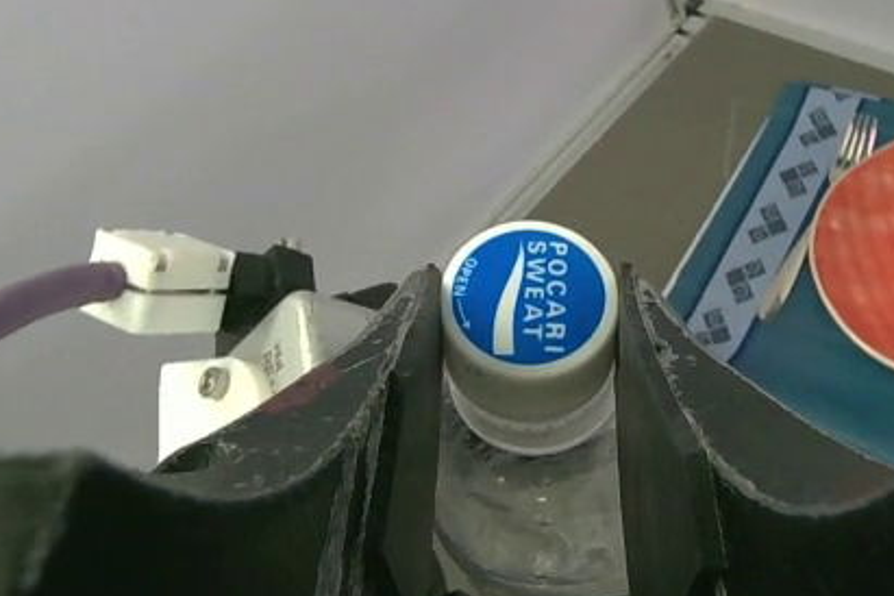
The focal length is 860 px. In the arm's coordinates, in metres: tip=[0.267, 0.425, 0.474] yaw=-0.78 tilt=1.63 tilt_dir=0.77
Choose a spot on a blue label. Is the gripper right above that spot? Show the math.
Blue label: pixel (529, 296)
Going straight down, the gripper lands at: (535, 290)
Offset right in the picture ≈ 0.004 m
Offset up in the picture ≈ -0.011 m
Picture right, in the arm's axes = (cos(yaw), sin(yaw)) = (cos(-0.78), sin(-0.78)) = (0.711, -0.703)
Picture up, in the arm's axes = (-sin(yaw), cos(yaw)) = (0.703, 0.711)
Move = offset right * picture right + offset up * picture up = 0.004 * (0.711, -0.703) + (-0.011) * (0.703, 0.711) = (-0.005, -0.011) m
Target = tip + move = (0.267, 0.425) + (-0.005, -0.011) = (0.262, 0.414) m
Distance to move = sqrt((-0.005)^2 + (-0.011)^2) = 0.012 m
Lined up (within 0.02 m)? 0.012 < 0.02, so yes
